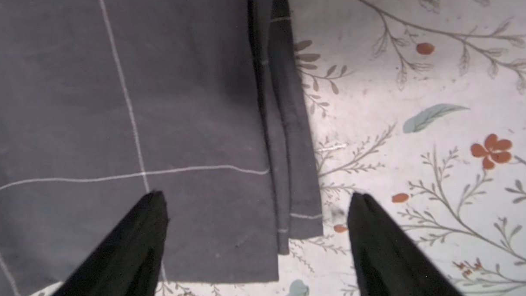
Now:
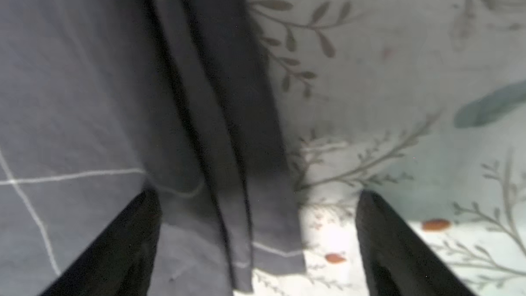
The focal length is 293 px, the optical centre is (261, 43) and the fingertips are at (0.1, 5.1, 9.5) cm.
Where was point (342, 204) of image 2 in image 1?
[344, 186]
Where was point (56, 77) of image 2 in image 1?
[185, 107]
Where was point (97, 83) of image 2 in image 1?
[210, 109]
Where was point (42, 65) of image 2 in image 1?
[179, 99]
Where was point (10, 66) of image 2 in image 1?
[160, 100]
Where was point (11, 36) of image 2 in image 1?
[167, 83]
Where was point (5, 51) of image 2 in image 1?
[161, 92]
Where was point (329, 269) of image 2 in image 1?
[336, 237]
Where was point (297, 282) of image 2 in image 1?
[315, 250]
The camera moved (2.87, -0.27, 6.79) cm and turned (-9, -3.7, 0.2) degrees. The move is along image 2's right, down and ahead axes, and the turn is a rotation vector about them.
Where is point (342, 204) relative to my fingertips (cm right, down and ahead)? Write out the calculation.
Same point in image 1: (344, 186)
Lens distortion: small
Without the rotation = (344, 186) rotated by (9, 3.7, -0.2) degrees = (360, 135)
Disparity in y = 135 - 204 = -69 px
Pixels from centre = 135 - 43 = 92 px
Depth = (focal length × move down - pixels from centre × move ahead) / disparity = (293 × (-0.27) - 92 × 6.79) / (-69) = (-79.11 - 624.68) / (-69) = -703.79 / (-69) = 10.2 cm
Right of the camera ≈ 2.8 cm
Down from the camera ≈ 5.3 cm
From the fingertips = (right, down, depth) - fingertips = (2.8, 5.3, 10.2) - (0.1, 5.1, 9.5) = (2.7, 0.2, 0.7) cm
Between the fingers? maybe
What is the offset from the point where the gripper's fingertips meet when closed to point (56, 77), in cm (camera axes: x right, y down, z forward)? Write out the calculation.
Same point in image 1: (185, 107)
Lens distortion: small
Without the rotation = (185, 107) rotated by (9, 3.7, -0.2) degrees = (206, 60)
Disparity in x = 206 - 56 = 150 px
Pixels from centre = 206 - 261 = -55 px
Depth = (focal length × move right - pixels from centre × move ahead) / disparity = (293 × 2.87 - (-55) × 6.79) / 150 = (840.91 - (-373.45)) / 150 = 1214.36 / 150 = 8.1 cm
Right of the camera = (x - centre x) × depth / focal length = (56 - 261) × 8.1 / 293 = -5.7 cm
Down from the camera = (y - centre y) × depth / focal length = (77 - 43) × 8.1 / 293 = 0.9 cm
From the fingertips = (right, down, depth) - fingertips = (-5.7, 0.9, 8.1) - (0.1, 5.1, 9.5) = (-5.8, -4.2, -1.4) cm
Between the fingers? no
